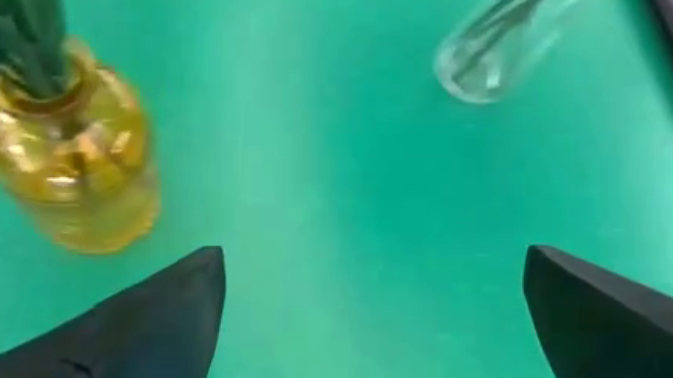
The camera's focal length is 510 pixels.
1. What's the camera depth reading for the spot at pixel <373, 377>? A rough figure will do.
27 centimeters.
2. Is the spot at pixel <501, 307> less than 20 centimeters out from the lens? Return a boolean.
False
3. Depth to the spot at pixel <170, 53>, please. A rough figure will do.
31 centimeters.
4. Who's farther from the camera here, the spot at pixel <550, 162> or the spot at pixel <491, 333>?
The spot at pixel <550, 162>.
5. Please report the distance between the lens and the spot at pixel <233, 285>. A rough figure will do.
27 centimeters.
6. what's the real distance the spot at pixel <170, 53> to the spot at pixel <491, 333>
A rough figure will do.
26 centimeters.
